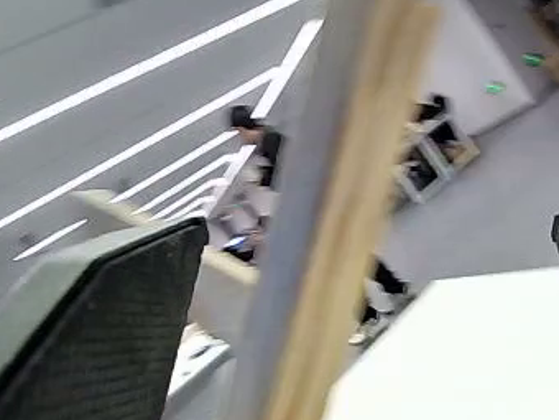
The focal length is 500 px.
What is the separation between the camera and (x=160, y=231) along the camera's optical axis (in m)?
0.09

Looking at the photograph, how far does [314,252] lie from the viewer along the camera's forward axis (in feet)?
0.43

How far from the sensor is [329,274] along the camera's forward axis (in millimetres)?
133

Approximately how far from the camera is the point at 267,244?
0.14 metres

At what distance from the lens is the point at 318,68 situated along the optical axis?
121mm

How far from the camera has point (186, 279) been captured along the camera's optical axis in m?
0.09

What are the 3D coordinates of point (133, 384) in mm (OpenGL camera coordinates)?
(-20, -24, -75)

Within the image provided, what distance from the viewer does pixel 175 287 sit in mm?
89

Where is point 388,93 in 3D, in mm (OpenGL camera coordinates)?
(26, 28, -115)

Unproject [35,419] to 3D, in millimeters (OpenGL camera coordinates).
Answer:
(-25, -22, -57)

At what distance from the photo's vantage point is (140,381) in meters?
0.08

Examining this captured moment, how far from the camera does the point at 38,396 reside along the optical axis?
58mm
